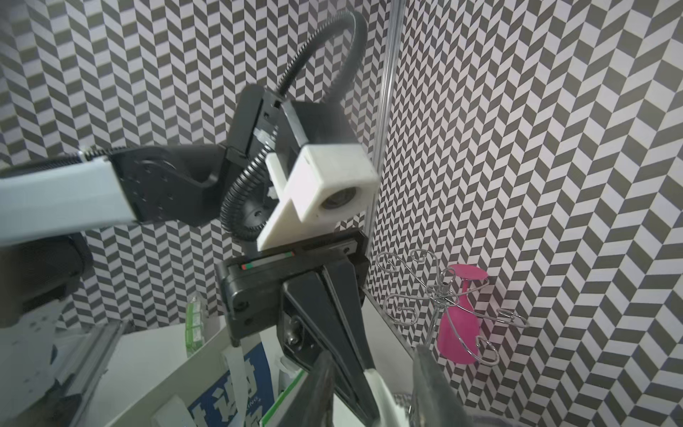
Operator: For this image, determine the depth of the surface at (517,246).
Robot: Depth: 43.6 centimeters.
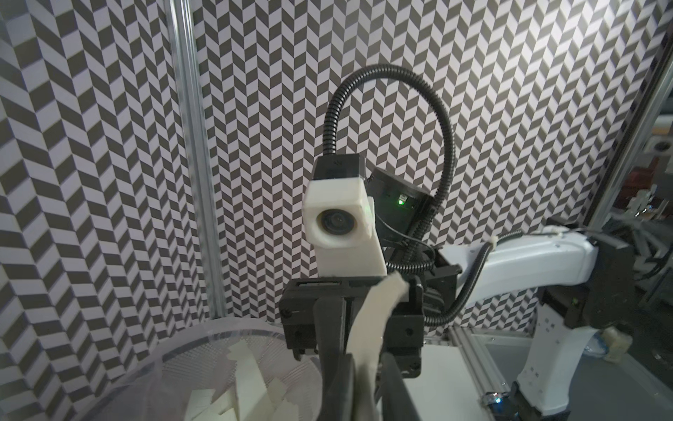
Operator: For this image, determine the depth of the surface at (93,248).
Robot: Depth: 33.6 centimeters.
